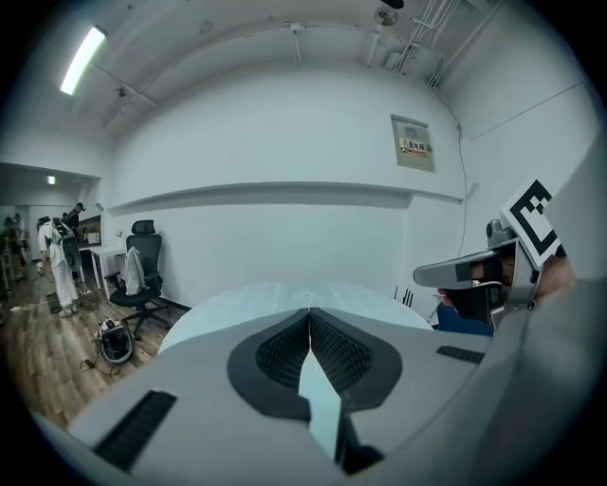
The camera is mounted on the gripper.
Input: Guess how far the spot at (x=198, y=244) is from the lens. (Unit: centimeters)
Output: 134.9 cm
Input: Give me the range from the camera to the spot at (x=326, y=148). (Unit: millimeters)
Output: 1036 mm
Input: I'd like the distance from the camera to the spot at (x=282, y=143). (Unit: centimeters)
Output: 105.1 cm
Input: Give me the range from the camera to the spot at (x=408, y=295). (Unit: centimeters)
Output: 108.2 cm
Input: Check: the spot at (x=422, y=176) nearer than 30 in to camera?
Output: no
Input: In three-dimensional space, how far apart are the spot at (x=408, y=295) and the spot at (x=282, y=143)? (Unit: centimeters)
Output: 171.9 cm
